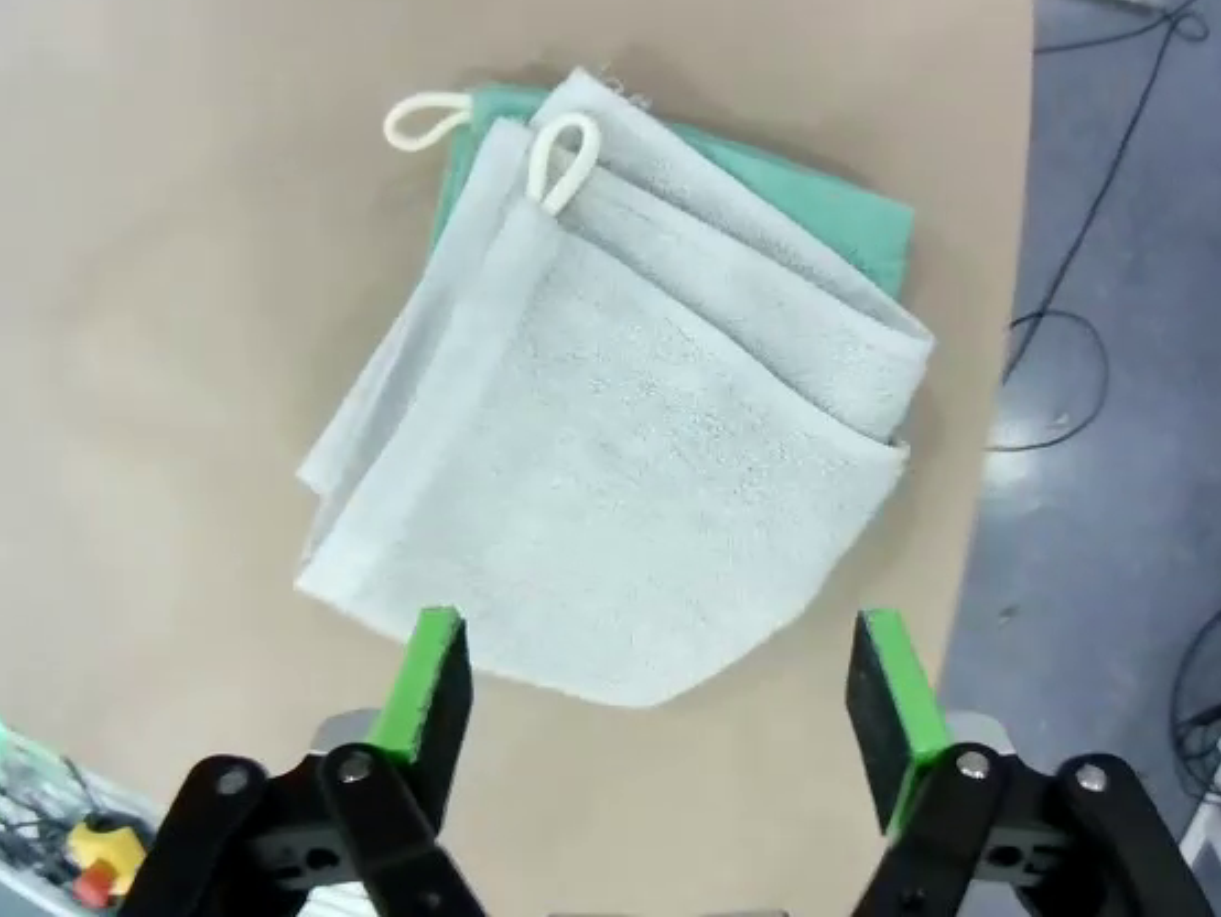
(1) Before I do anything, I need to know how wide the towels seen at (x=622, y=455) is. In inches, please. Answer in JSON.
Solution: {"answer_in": 6.8}
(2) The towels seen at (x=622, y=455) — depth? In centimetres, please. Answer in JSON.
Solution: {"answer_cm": 26.3}
